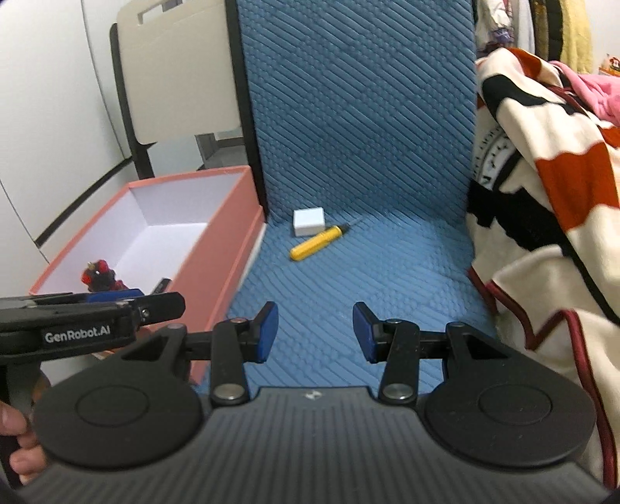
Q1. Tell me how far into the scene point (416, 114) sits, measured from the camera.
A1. Around 38.2 cm.

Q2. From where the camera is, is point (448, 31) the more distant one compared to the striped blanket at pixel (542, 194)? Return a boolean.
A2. True

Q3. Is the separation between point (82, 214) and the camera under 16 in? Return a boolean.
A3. False

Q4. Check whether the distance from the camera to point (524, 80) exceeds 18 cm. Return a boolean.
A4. True

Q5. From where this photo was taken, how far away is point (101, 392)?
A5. Around 4.5 cm.

